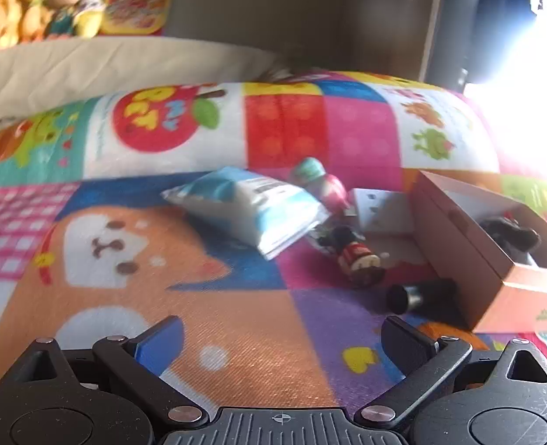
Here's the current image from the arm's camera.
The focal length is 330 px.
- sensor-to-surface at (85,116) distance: 360 millimeters
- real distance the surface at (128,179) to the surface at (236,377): 275 millimeters
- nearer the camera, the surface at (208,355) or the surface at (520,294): The surface at (208,355)
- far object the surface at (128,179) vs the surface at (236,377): The surface at (128,179)
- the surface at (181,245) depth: 259 millimeters
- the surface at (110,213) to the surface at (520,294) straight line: 366 millimeters
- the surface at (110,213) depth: 284 millimeters
